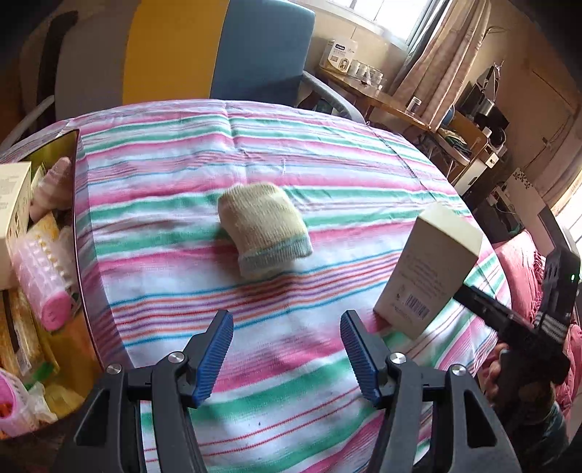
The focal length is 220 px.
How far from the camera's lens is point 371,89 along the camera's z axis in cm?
88.2

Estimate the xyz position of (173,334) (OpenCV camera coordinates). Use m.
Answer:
(-0.072, 0.052, 0.124)

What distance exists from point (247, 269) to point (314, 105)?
1.262m

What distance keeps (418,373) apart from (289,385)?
88 millimetres

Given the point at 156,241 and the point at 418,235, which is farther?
the point at 156,241

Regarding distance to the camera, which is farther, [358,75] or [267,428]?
[358,75]

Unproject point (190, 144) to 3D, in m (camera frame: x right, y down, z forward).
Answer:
(-0.119, -0.136, 0.237)

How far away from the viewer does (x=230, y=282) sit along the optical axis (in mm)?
158

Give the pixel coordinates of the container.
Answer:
(36, 277)

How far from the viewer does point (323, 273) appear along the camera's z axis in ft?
0.609

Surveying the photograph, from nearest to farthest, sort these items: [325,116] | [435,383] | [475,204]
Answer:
[435,383], [325,116], [475,204]

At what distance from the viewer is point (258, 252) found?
0.501 feet

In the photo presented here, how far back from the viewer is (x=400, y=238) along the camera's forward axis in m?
0.248

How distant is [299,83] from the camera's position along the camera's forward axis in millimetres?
740

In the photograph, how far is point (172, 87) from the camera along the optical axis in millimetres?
586

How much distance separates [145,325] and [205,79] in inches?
34.95

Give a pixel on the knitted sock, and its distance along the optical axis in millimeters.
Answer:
[264,227], 155 millimeters

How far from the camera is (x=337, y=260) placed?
198mm

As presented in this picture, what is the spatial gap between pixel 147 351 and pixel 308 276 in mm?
133
